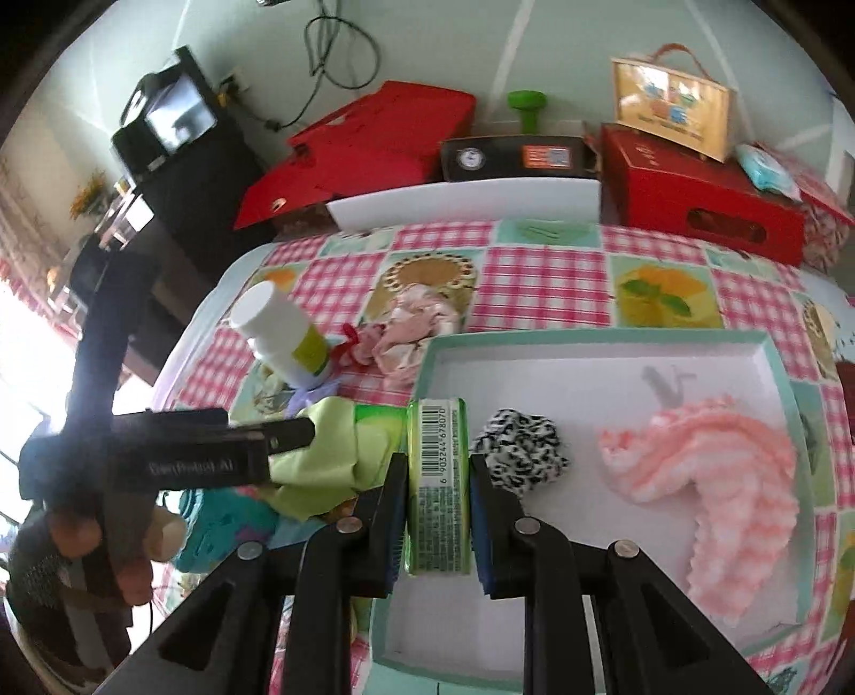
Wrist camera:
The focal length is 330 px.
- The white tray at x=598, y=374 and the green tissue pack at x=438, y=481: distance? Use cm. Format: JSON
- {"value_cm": 17.1}
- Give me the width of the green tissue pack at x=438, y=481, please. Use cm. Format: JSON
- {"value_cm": 1.8}
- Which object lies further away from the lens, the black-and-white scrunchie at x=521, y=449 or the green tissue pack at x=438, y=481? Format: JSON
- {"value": "black-and-white scrunchie"}
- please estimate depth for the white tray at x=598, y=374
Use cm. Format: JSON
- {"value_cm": 21.9}
